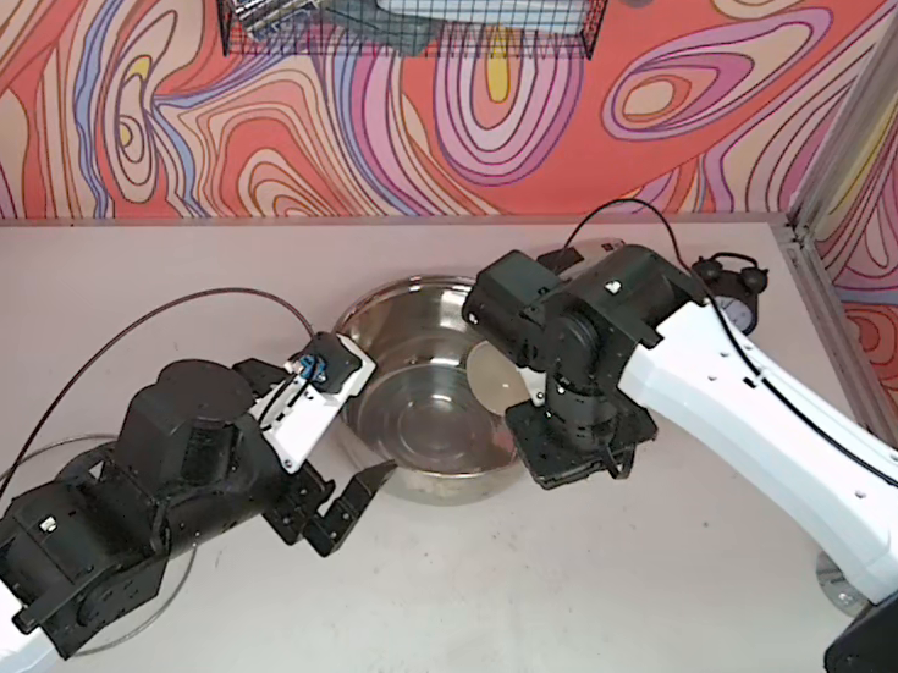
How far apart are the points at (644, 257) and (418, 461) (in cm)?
48.9
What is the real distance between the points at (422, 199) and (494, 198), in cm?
10.1
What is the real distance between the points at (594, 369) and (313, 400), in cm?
17.8
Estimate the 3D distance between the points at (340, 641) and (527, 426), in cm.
32.5
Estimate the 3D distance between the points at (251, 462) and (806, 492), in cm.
32.7
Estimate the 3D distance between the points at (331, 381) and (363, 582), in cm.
40.8
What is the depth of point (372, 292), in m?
0.990
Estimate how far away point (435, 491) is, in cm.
88.6
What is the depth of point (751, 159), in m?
1.204
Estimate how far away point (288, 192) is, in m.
1.235
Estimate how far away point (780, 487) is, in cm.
49.3
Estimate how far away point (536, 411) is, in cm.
70.5
